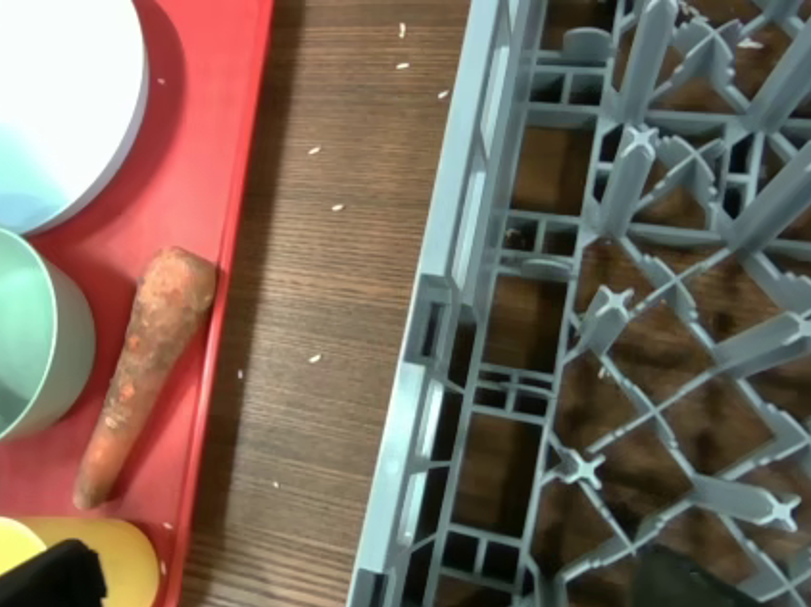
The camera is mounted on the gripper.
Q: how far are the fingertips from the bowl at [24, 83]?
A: about 41.3 cm
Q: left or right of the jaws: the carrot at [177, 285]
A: left
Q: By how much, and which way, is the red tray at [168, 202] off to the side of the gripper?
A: 11.1 cm to the left
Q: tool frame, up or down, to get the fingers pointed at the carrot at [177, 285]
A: down
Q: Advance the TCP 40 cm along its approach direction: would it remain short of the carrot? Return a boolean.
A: false
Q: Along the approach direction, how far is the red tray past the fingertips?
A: about 28.0 cm
